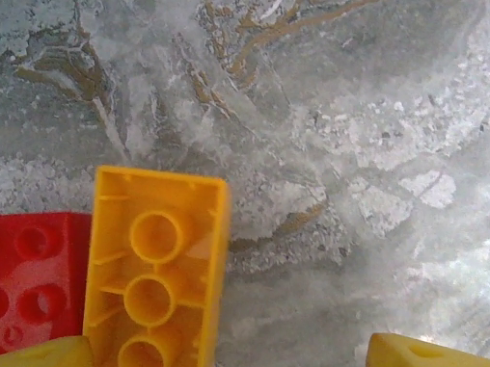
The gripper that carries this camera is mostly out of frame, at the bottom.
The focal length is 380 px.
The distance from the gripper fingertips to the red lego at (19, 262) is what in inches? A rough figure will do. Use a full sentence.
The red lego at (19, 262) is located 2 inches from the end effector's fingertips.

